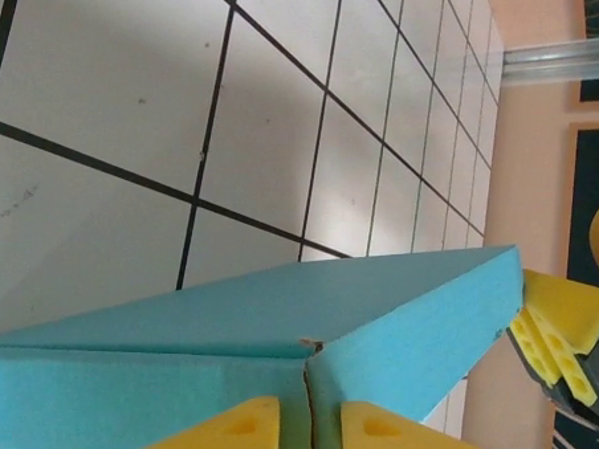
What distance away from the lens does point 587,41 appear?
75.0cm

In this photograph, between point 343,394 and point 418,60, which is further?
point 418,60

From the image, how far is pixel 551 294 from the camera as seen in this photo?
0.249m

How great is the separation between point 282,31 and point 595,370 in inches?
9.19

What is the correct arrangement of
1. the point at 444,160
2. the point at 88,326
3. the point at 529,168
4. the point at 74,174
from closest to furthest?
the point at 88,326 < the point at 74,174 < the point at 444,160 < the point at 529,168

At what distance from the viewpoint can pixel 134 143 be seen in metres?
0.211

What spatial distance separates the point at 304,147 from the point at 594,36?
0.626 m

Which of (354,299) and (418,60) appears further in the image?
(418,60)

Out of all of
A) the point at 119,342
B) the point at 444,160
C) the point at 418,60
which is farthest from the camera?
the point at 444,160

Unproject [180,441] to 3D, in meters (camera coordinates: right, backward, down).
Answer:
(-0.017, -0.073, 0.031)

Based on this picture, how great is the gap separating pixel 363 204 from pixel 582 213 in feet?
1.600

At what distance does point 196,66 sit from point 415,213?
12.27 inches

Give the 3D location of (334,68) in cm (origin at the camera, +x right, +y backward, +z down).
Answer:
(2.3, -35.1, -10.4)

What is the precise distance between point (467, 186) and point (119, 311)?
554 millimetres

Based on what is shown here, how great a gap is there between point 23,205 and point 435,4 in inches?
18.25

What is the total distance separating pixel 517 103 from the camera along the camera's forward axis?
0.816 metres

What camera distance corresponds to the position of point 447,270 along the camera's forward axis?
0.590 ft

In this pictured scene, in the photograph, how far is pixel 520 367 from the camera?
2.397 feet

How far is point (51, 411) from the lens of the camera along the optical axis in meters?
0.134

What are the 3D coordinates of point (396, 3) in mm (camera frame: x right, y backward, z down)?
(81, -436, -183)

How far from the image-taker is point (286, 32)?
0.987ft

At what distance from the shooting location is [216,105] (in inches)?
9.96

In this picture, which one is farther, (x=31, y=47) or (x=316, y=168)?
(x=316, y=168)
